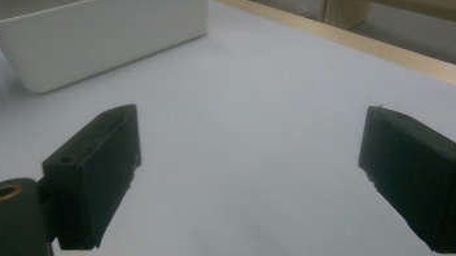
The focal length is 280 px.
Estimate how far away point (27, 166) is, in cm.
24.8
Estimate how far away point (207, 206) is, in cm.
21.3
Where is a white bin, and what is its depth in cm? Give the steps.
Position in the image: (70, 30)
Endpoints: (1, 48), (207, 7)
Size in the image = sqrt((207 - 1)^2 + (48 - 7)^2) = 210 px
Physical size ≈ 25.5 cm
Distance from the camera = focal length * physical size / size in the image = 280 * 25.5 / 210 = 34.0 cm
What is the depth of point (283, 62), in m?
0.378
